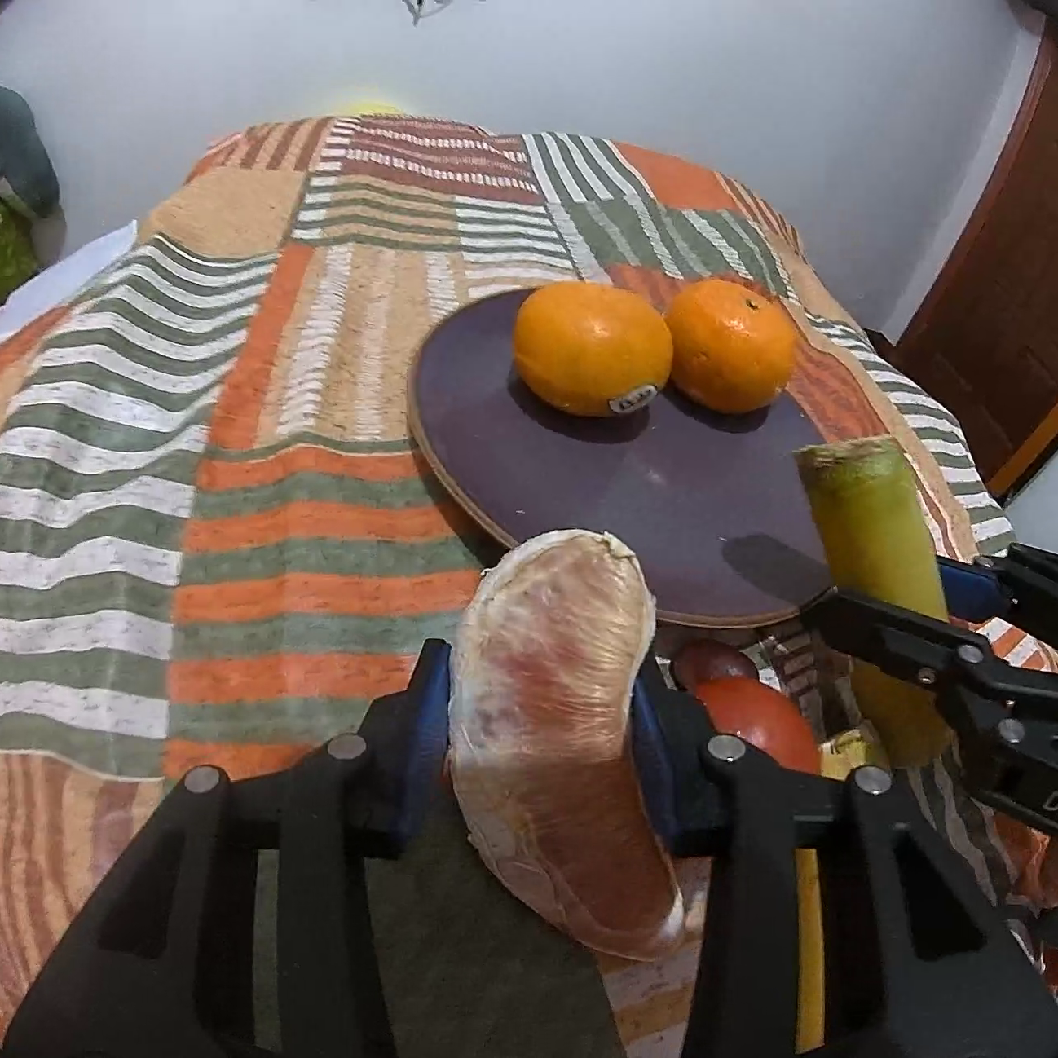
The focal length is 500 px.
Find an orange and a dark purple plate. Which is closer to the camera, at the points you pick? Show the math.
Orange: pixel (594, 347), depth ~ 16.8 cm
Dark purple plate: pixel (698, 491), depth ~ 19.4 cm
Depths: 16.8 < 19.4
Closer to the camera: orange
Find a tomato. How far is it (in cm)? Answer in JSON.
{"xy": [743, 707], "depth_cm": 10.6}
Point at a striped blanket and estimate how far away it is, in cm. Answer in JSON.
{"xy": [173, 535], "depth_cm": 13.2}
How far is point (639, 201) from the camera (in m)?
0.369
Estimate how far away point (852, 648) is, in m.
0.118
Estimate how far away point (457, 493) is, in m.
0.144
